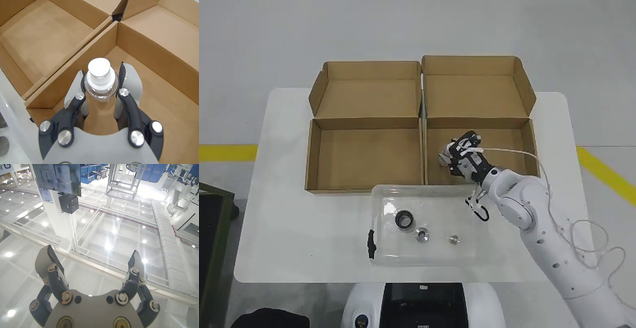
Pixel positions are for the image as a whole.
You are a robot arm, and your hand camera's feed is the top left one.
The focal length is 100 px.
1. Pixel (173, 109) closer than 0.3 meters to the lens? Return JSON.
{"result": true}
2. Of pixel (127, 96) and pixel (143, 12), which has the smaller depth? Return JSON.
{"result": "pixel (127, 96)"}
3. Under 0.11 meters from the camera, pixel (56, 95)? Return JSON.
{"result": false}
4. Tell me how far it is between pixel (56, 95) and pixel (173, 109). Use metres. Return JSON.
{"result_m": 0.223}
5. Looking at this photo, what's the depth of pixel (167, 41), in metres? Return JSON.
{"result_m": 0.154}
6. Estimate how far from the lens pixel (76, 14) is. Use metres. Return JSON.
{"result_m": 0.248}
